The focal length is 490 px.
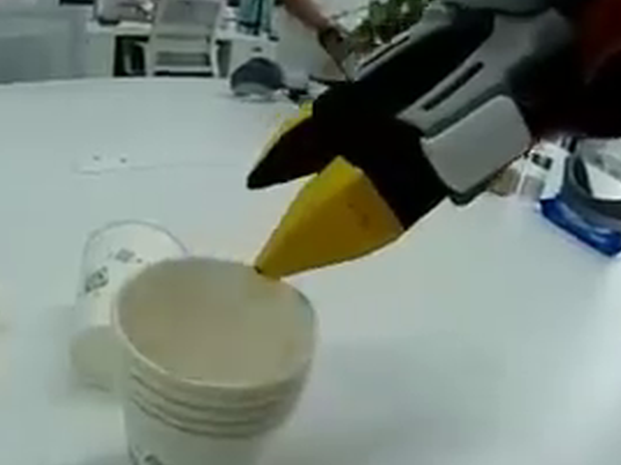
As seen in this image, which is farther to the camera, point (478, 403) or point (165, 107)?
point (165, 107)

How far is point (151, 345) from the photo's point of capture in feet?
0.565

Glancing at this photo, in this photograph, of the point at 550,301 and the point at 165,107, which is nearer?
the point at 550,301

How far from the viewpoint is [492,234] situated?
25.03 inches

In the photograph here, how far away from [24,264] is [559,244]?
70.8 centimetres

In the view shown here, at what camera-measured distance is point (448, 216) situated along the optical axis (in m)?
0.648

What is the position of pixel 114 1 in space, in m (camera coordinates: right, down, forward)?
(-1.469, -1.934, 3.427)

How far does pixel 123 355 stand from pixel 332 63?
1.567 meters

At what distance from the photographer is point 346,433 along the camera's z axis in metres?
0.268

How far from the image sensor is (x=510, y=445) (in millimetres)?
288

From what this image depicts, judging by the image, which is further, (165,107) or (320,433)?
(165,107)

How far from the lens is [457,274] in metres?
0.497

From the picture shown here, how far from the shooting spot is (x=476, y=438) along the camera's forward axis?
288 millimetres

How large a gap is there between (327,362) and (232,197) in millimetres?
261

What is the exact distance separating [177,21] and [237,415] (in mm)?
3015

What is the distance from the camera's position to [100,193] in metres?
0.472

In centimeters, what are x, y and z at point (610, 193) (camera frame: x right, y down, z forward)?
(92.1, -15.0, 128.8)
